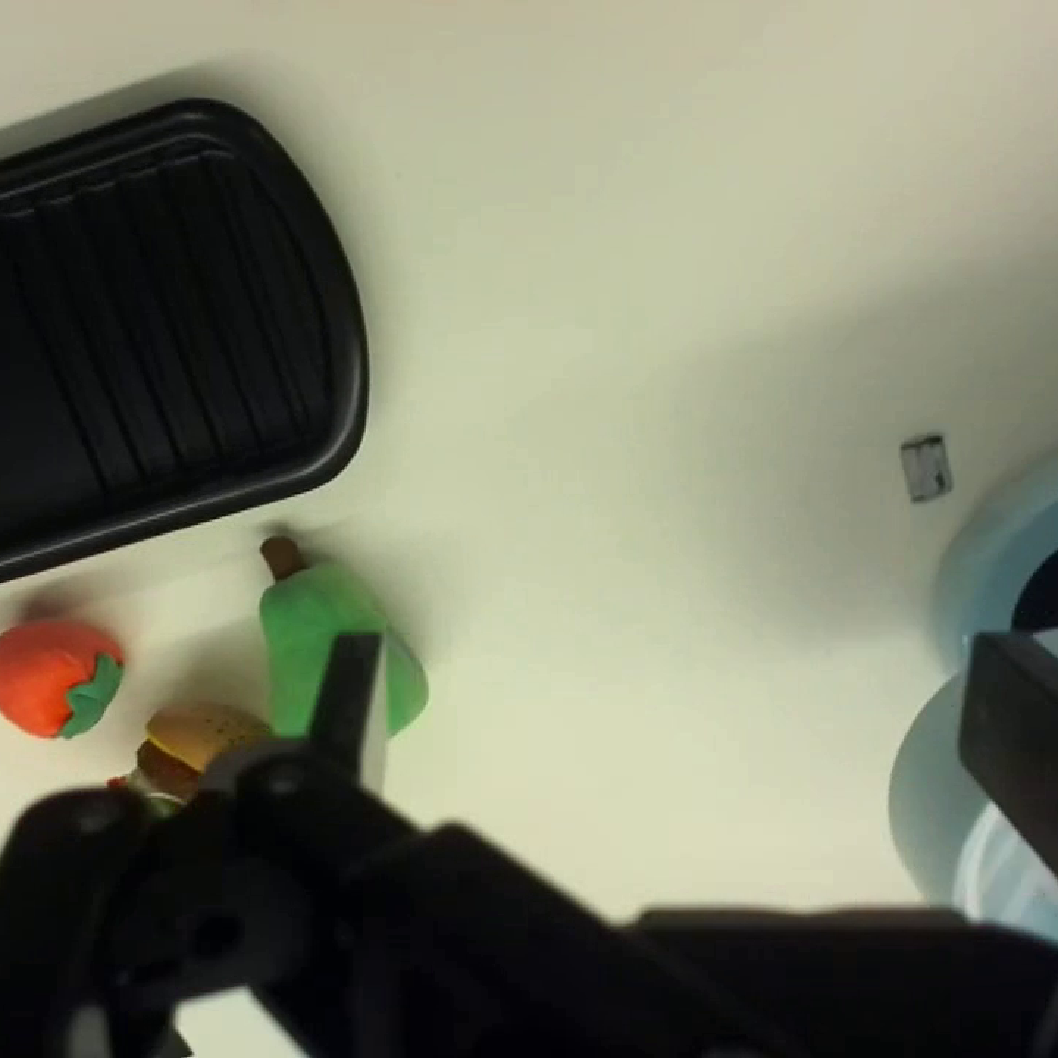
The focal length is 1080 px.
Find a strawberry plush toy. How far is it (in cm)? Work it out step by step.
Location: (46, 676)
Edges: (25, 731), (76, 620)
Span in the image = sqrt((76 - 25)**2 + (731 - 620)**2) = 122 px
Actual span ~ 4.9 cm
Depth = focal length * actual span / span in the image = 1080 * 4.9 / 122 = 43.4 cm
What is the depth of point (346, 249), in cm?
43.1
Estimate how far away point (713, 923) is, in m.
0.10
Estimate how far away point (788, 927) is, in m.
0.10
